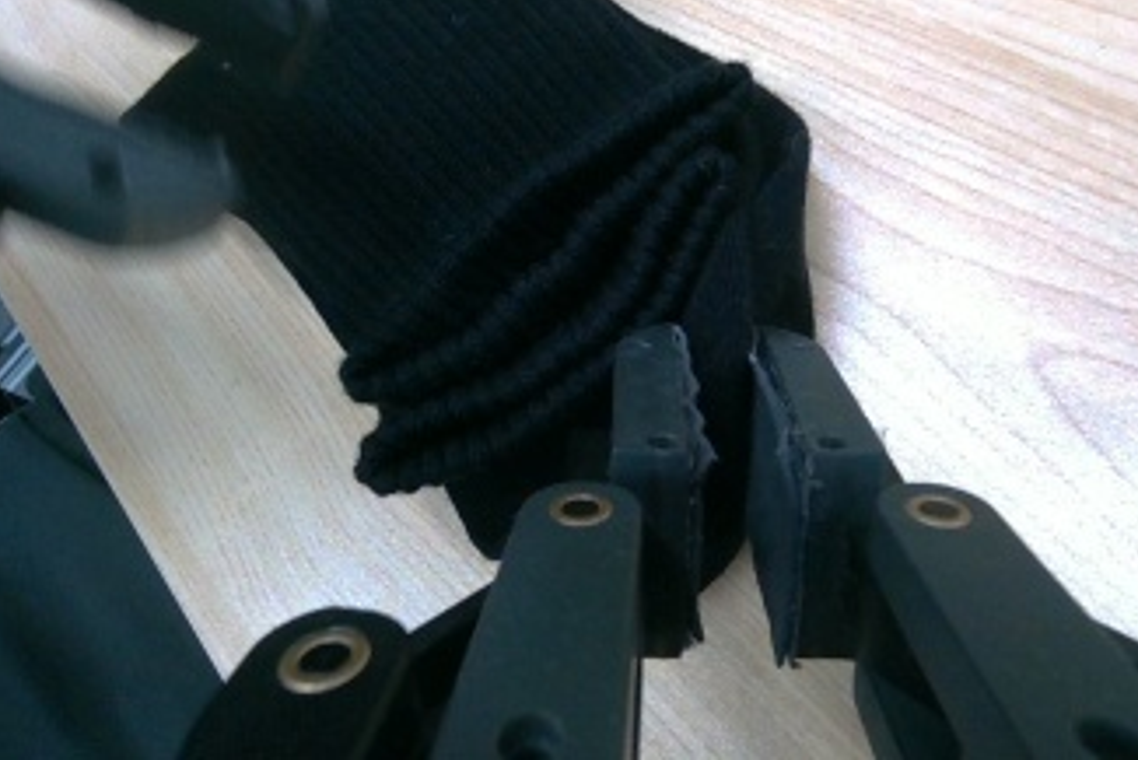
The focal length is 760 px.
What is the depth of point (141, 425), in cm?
17.0
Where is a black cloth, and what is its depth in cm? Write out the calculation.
Position in the image: (526, 173)
Edges: (345, 384), (773, 98)
Size in pixels = √((773 − 345)² + (384 − 98)²) = 515 px
Actual size ≈ 7.7 cm
Depth = focal length × actual size / size in pixels = 760 × 7.7 / 515 = 11.4 cm
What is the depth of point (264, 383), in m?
0.162
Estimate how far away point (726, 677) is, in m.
0.113
